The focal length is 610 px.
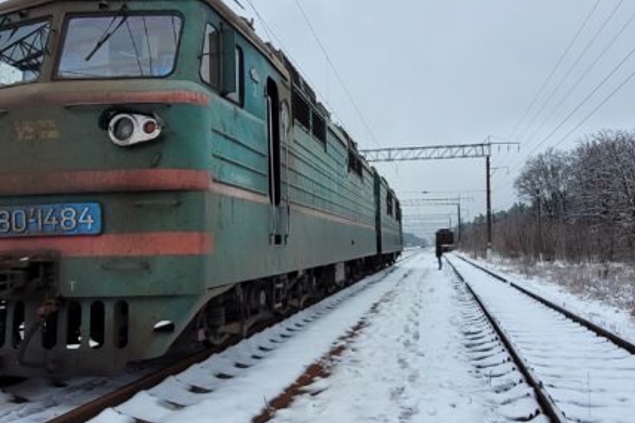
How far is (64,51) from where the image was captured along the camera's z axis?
478 cm

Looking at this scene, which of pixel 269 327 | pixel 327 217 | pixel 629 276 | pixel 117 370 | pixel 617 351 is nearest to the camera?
pixel 117 370

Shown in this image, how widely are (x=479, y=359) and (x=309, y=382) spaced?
215 cm

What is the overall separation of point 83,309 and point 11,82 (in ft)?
6.87

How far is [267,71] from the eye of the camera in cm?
686

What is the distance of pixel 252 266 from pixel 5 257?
7.22ft

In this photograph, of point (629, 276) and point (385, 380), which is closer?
point (385, 380)

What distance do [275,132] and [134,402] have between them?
11.9 ft

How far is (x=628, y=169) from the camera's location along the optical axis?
178 feet

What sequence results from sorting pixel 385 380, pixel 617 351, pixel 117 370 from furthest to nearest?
pixel 617 351 > pixel 385 380 > pixel 117 370

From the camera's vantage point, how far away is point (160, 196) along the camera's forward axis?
172 inches

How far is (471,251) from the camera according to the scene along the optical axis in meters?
67.7

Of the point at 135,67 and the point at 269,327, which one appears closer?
the point at 135,67

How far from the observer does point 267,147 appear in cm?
661

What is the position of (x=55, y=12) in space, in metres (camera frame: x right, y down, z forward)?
(-2.13, -1.61, 4.86)

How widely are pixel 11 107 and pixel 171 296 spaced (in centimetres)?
188

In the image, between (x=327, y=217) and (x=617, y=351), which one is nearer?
(x=617, y=351)

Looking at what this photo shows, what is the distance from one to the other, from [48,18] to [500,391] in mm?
4843

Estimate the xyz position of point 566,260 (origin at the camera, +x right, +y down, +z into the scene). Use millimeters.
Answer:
(11491, 2249, 28789)

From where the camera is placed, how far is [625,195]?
171 feet

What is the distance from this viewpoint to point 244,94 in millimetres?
5863

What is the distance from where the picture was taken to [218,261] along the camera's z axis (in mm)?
4796

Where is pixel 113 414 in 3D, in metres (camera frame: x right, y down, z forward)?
(-1.30, 1.29, 3.89)
